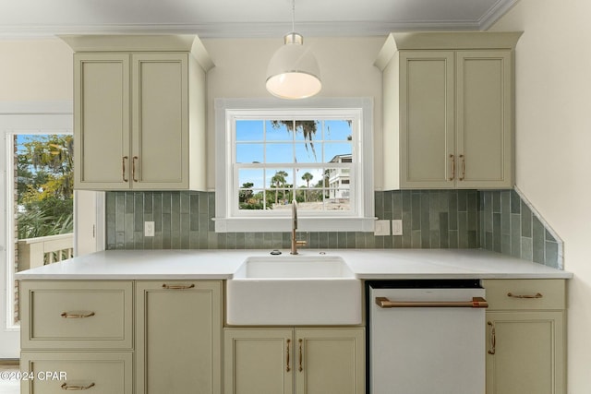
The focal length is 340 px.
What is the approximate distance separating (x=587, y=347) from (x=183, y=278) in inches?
77.8

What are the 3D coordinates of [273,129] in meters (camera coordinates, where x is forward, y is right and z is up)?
(2.61, -0.17, 0.52)

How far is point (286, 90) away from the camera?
6.42 feet

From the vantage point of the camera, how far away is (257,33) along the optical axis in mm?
2445

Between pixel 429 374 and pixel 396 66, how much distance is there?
1.75 m

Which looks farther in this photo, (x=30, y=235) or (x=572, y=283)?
(x=30, y=235)

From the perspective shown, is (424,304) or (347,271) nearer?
(424,304)

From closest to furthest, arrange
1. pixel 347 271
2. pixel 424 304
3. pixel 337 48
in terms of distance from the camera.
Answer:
1. pixel 424 304
2. pixel 347 271
3. pixel 337 48

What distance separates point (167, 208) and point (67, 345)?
1.04 meters

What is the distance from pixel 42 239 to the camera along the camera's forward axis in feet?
8.41

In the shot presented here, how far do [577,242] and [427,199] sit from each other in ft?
3.14

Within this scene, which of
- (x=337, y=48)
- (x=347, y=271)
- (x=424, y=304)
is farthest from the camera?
(x=337, y=48)

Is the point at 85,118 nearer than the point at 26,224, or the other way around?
the point at 85,118

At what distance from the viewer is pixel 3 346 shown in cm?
249

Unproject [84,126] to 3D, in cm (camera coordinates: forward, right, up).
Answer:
(210, -130, 43)

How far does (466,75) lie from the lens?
2074 millimetres

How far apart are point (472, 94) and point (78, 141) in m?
2.44

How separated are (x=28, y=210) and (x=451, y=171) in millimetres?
3012

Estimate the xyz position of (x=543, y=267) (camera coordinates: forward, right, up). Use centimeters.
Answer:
(182, 133, -38)

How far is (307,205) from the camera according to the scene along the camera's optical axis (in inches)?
103

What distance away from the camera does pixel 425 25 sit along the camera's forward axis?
2420mm

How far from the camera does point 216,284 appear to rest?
1736 millimetres

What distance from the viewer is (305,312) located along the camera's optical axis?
1.71 m
